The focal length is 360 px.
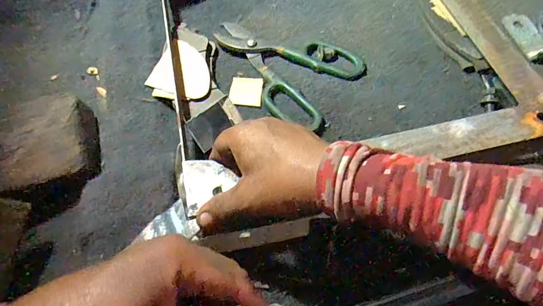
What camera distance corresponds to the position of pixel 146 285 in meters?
0.184

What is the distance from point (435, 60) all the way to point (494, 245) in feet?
1.058

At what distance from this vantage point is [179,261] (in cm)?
19.8

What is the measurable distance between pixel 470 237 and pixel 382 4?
39.9cm

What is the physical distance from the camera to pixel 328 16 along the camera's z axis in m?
0.512

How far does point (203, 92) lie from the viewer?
0.427 metres

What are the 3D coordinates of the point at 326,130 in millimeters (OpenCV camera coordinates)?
(65, -26, 427)

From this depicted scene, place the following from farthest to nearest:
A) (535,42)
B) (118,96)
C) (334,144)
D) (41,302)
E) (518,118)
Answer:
(535,42)
(118,96)
(518,118)
(334,144)
(41,302)

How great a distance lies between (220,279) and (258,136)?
109mm

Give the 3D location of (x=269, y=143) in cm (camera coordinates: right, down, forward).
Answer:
(-0.2, -0.7, 26.7)

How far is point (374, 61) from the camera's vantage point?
465 millimetres

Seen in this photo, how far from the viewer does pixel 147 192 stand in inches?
12.97

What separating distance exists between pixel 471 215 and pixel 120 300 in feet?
0.625

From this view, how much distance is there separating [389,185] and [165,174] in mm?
214

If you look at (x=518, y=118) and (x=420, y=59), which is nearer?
(x=518, y=118)

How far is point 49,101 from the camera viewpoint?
15.75 inches

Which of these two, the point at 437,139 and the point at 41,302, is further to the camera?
the point at 437,139

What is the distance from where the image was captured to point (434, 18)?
0.480 meters

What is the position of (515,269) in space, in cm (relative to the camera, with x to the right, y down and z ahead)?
(13.2, 6.3, 19.7)

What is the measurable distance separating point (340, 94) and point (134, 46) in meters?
0.269

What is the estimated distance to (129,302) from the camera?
0.176 meters

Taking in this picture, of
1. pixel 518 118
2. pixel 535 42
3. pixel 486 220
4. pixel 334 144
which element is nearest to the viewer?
pixel 486 220

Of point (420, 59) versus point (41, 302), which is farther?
point (420, 59)
